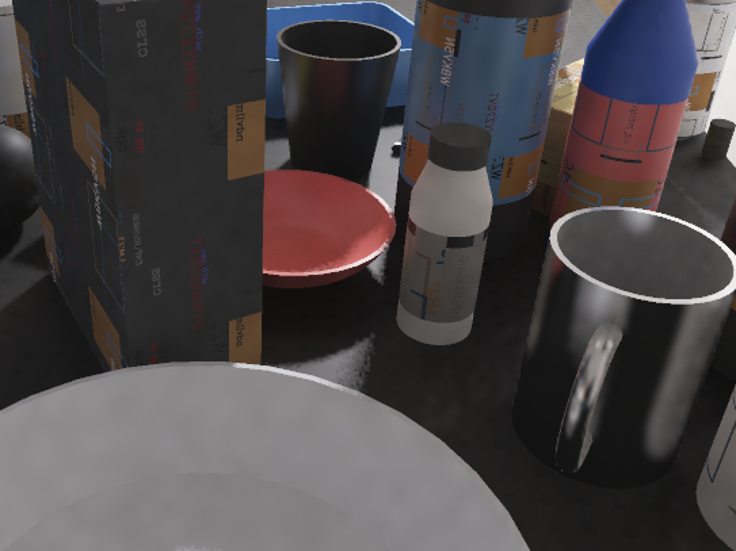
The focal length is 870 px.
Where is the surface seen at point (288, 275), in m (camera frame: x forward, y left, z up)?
(0.474, 0.044, 0.000)

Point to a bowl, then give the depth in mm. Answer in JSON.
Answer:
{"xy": [320, 228], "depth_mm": 568}

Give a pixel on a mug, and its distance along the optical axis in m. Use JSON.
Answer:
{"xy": [639, 336], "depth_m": 0.359}

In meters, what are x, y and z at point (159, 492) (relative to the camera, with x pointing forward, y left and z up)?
(0.372, 0.090, -0.093)

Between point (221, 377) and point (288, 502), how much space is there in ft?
0.200

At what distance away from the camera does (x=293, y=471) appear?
1.252ft

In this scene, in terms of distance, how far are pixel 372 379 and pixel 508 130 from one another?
0.169 m

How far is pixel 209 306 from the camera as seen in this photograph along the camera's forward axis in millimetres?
396

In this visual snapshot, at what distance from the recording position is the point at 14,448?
1.139 ft

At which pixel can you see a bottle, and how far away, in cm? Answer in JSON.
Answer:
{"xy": [632, 92], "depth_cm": 49.1}

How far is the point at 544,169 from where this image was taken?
60.0cm

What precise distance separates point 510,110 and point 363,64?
0.121m

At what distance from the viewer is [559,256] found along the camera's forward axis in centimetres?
37.2

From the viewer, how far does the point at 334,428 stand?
37.6 cm

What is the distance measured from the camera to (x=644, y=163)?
51.3 centimetres

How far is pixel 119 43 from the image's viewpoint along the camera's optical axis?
310 millimetres
